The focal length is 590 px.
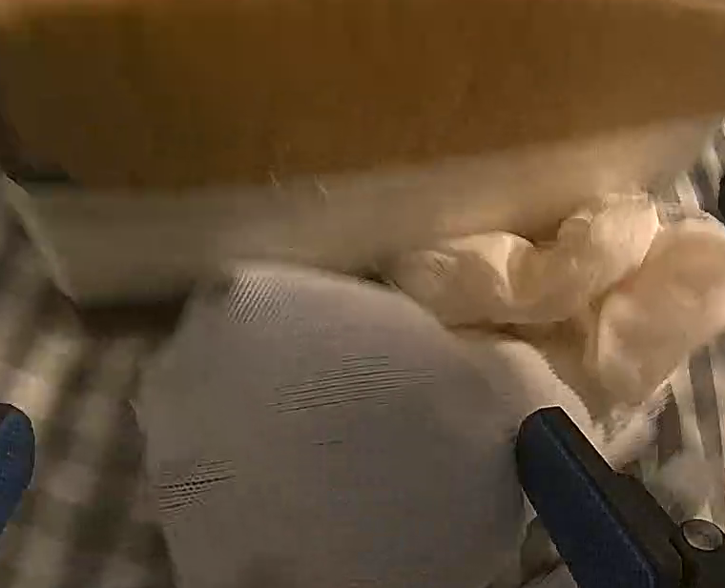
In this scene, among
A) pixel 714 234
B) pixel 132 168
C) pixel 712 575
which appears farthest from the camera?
pixel 714 234

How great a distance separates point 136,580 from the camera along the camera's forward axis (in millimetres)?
114

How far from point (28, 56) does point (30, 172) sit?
27mm

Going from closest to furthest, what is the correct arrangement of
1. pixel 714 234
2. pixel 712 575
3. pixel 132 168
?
pixel 712 575, pixel 132 168, pixel 714 234

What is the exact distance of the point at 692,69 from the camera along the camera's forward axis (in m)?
0.125

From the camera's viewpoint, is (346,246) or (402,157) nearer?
(402,157)

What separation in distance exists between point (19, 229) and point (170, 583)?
109mm

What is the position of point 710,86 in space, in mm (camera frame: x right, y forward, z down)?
(100, 136, -54)

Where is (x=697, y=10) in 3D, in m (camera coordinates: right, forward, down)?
(0.078, 0.105, -0.060)

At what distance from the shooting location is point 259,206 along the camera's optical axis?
11.0 cm

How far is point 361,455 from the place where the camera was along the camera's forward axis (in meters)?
0.100

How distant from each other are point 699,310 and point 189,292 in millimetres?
125

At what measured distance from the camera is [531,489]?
104 millimetres

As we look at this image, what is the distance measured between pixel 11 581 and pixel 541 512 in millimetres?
114

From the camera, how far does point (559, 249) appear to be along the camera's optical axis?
0.442ft

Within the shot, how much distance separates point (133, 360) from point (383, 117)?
94 millimetres

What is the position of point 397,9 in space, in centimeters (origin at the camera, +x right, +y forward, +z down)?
(0.6, 8.1, -4.2)

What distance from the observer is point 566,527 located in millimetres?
92

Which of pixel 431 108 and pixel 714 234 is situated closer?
pixel 431 108

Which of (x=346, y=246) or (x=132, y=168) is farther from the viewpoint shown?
(x=346, y=246)

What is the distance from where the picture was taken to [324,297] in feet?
0.375

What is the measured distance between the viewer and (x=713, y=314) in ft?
0.423

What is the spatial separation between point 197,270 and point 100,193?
0.115 ft
